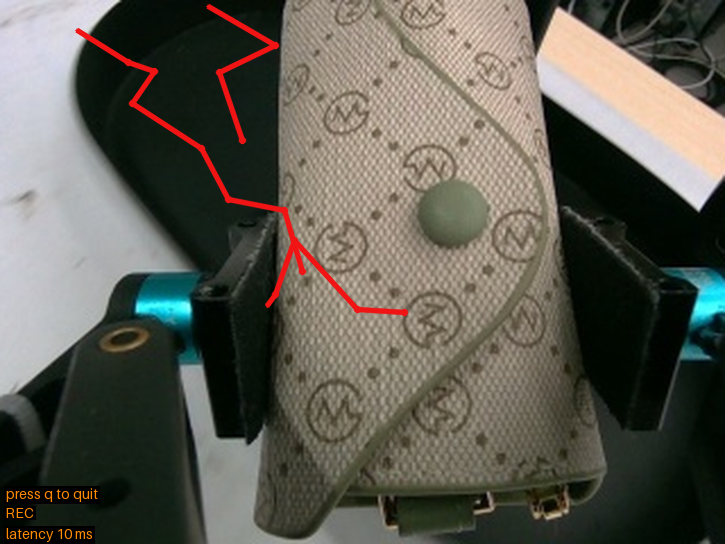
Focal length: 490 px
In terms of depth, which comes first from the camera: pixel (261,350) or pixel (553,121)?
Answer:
pixel (261,350)
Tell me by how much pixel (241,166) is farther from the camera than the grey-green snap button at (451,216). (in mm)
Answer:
~127 mm
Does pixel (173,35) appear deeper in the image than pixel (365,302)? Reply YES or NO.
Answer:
YES
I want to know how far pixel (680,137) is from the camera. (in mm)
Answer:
~246 mm
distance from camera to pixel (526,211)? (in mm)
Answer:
~87 mm
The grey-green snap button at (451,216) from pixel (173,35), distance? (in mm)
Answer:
~221 mm
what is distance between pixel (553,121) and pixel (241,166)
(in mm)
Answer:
~132 mm
